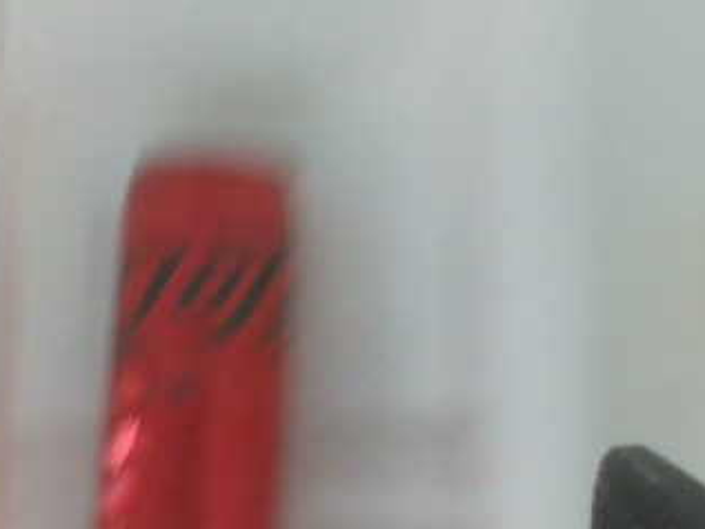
Q1. What distance separates point (479, 421) from the camera?
A1. 12.7 inches, roughly.

Q2. How far off is point (699, 472) from whoever took this picture?
A2. The camera is 12.5 inches from point (699, 472).

Q3. Can you tell how far point (461, 181) is from the camera?
A3. Roughly 13.4 inches from the viewpoint.

Q4. How far is point (23, 283) from me, looking through this camera?
A4. That's 12.5 inches.

Q5. Is point (334, 92) less than 30 inches out from the lens? (yes/no)
A5. yes

